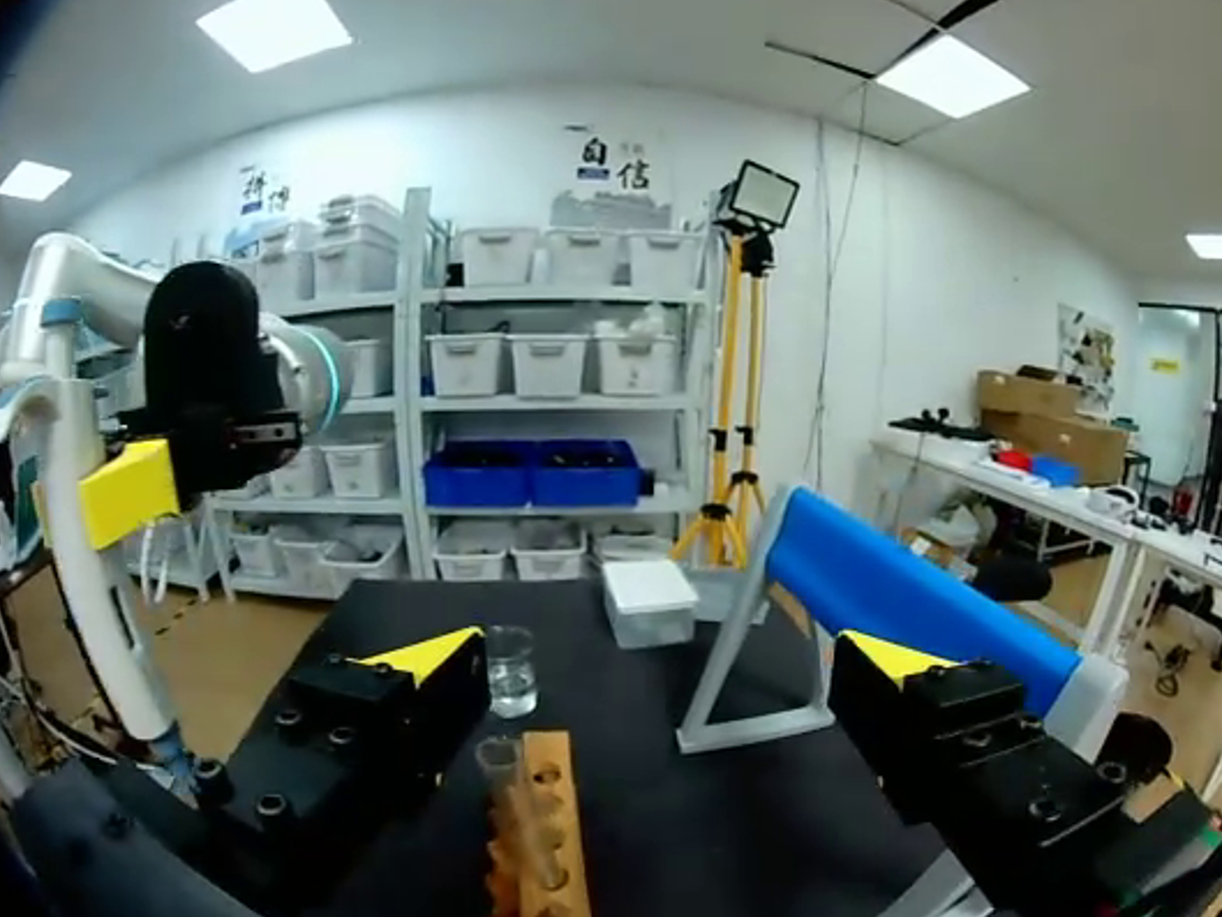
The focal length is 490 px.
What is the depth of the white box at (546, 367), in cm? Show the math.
Real span ≈ 25.4 cm
Endpoints: (513, 367), (583, 367)
Span in pixels = 583 - 513 = 70 px
Depth = focal length × real span / span in pixels = 490 × 25.4 / 70 = 177.8 cm
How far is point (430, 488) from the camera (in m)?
1.739
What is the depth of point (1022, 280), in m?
2.785
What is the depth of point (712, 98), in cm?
210.8
